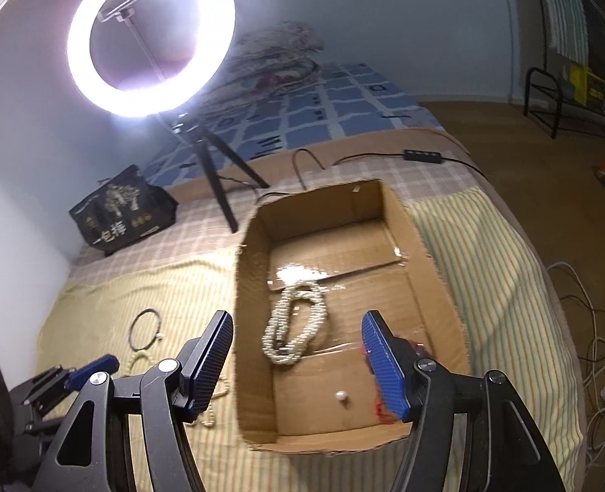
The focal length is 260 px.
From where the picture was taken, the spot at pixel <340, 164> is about 43.7 cm away.
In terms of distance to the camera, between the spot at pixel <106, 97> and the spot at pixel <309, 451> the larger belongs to the spot at pixel <106, 97>.
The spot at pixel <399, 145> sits 43.8 cm from the camera.
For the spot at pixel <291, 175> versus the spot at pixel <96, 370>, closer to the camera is the spot at pixel <96, 370>.
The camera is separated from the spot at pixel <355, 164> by 42.5 cm.
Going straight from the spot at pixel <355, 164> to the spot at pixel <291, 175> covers 11.6 cm.
